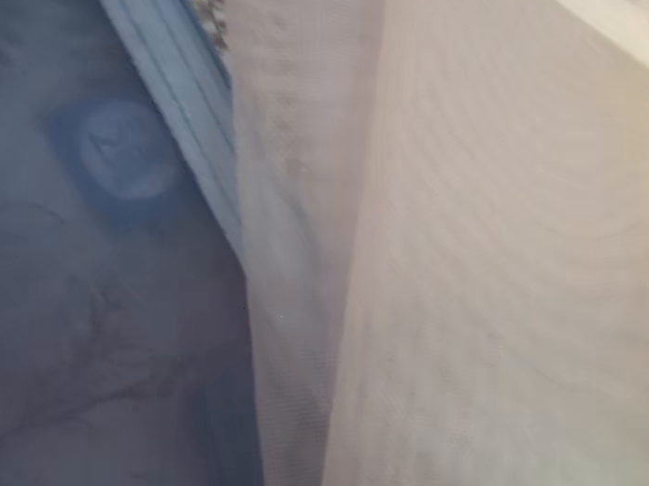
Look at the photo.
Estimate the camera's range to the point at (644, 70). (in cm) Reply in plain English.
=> Estimated at 16.7 centimeters.
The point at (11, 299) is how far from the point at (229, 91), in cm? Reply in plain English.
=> That's roughly 5.1 centimeters.
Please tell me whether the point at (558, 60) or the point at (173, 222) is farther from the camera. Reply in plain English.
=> The point at (558, 60), I'd say.
